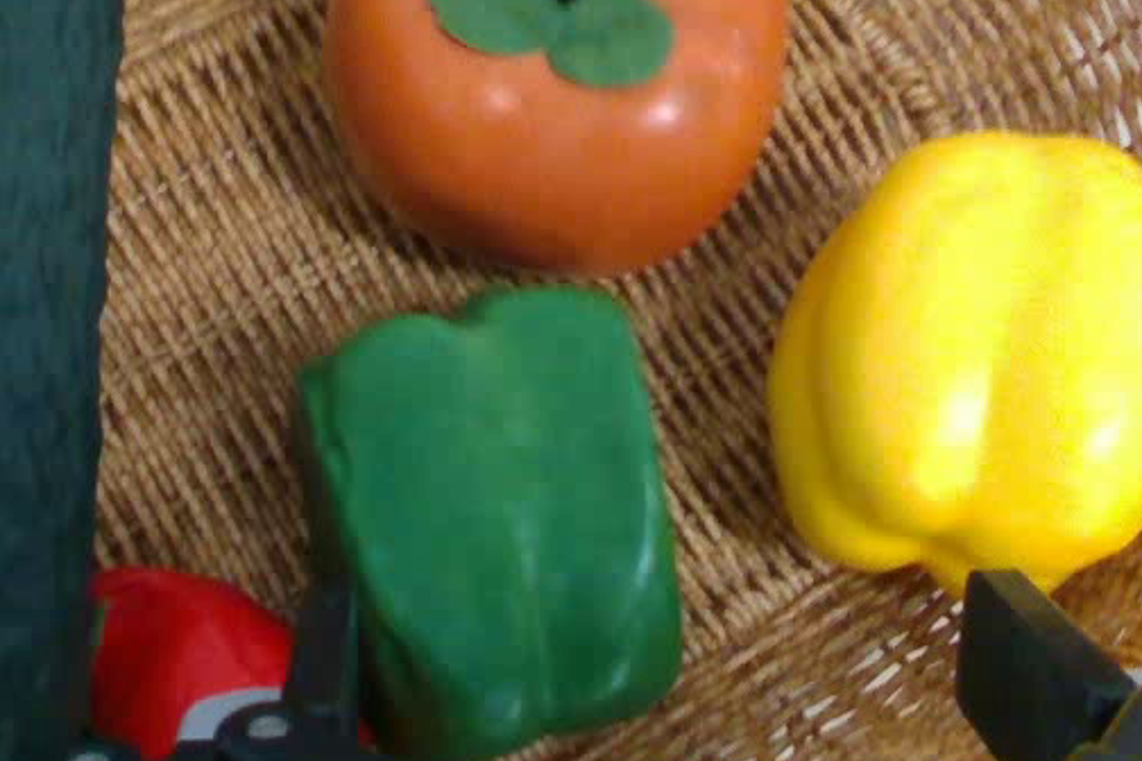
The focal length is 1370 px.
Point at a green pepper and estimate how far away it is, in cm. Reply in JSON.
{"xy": [492, 515], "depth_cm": 23.1}
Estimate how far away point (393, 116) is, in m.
0.25
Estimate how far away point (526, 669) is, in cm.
22.9
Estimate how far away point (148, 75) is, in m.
0.30
